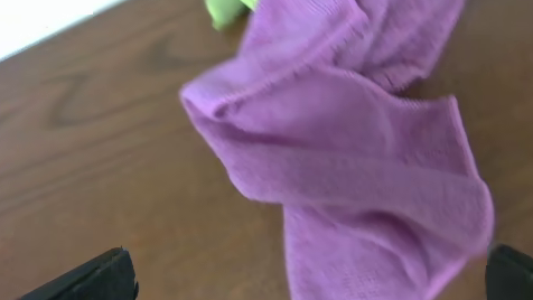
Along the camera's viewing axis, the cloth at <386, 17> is 20.8 centimeters out.
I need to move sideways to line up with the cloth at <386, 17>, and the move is 4.6 centimeters to the right.
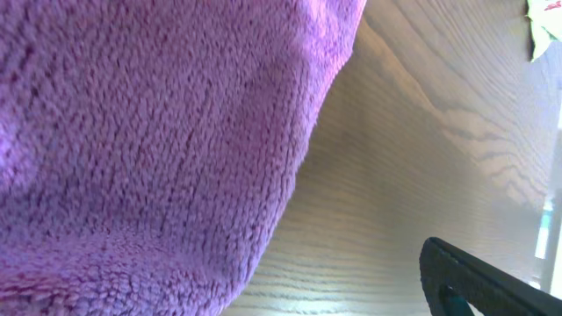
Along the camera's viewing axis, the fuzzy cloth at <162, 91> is 9.1 centimeters out.
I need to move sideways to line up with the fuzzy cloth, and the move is 3.7 centimeters to the left.
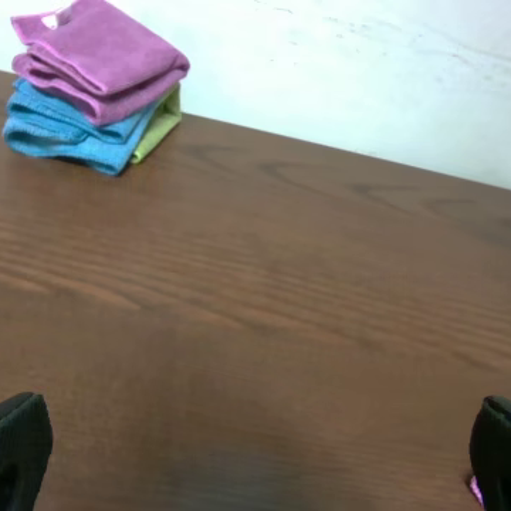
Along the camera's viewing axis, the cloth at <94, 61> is 41.1 centimeters out.
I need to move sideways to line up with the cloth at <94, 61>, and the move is 14.7 centimeters to the left.
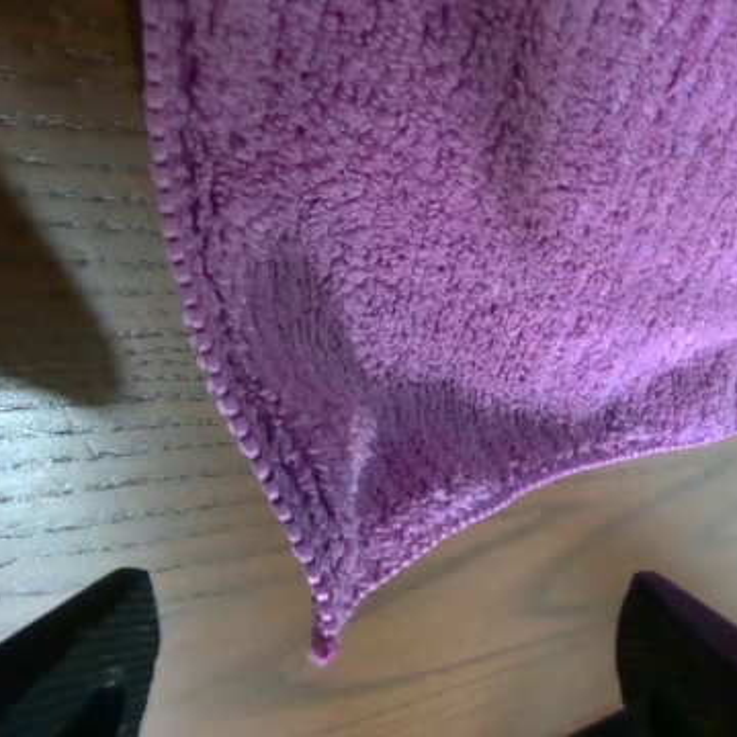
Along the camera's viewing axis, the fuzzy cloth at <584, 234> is 12.8 centimeters out.
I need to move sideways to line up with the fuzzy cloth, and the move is 4.0 centimeters to the right.
